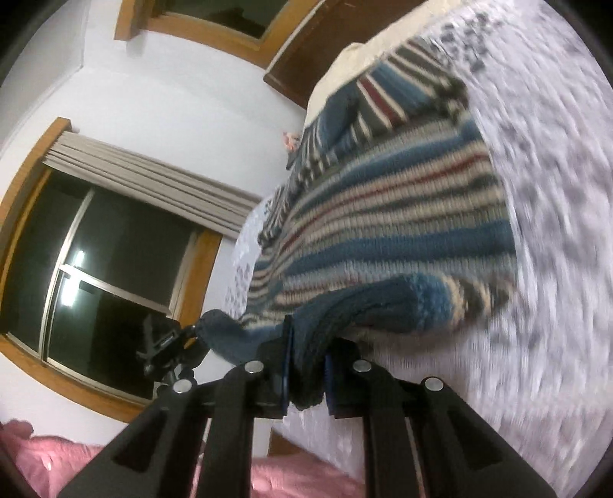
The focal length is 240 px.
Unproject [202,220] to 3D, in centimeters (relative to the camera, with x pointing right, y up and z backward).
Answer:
(-66.6, 26.1, -138.7)

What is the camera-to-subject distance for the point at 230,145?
1.737 m

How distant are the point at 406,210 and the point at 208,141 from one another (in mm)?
1915

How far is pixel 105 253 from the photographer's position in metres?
1.143

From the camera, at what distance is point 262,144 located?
6.310 feet

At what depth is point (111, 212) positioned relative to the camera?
117.7 centimetres

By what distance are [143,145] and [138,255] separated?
0.835 meters

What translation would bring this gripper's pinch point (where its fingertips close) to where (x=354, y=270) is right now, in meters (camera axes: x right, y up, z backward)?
(0.046, 0.028, -0.097)

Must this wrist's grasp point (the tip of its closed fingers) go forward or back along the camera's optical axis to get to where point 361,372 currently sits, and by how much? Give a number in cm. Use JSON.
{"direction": "back", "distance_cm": 5.4}

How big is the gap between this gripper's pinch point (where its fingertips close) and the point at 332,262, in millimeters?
130

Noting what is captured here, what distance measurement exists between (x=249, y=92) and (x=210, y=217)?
1231mm

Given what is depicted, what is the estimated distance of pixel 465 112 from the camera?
16.2 centimetres

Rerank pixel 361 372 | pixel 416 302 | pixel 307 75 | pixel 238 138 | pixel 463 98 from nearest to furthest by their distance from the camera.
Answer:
1. pixel 361 372
2. pixel 416 302
3. pixel 463 98
4. pixel 307 75
5. pixel 238 138

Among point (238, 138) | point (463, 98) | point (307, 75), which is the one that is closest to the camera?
point (463, 98)

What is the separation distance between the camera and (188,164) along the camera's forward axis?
1480 millimetres

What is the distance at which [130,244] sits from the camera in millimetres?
1256

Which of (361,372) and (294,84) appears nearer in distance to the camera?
(361,372)

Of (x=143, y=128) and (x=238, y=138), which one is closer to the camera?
(x=143, y=128)

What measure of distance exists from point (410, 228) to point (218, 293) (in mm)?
1484

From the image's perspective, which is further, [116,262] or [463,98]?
[116,262]

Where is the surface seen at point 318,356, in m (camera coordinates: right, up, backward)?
(0.005, -0.040, -0.093)

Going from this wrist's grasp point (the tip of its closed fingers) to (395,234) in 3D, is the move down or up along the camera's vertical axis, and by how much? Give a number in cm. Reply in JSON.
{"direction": "up", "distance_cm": 6.1}

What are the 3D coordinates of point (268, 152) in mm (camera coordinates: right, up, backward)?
(-342, 981, -1942)

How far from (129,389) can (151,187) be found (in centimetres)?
141.1

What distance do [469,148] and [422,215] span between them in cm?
8.2

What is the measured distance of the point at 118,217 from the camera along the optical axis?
121.0cm

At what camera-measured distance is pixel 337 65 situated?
1.118 m
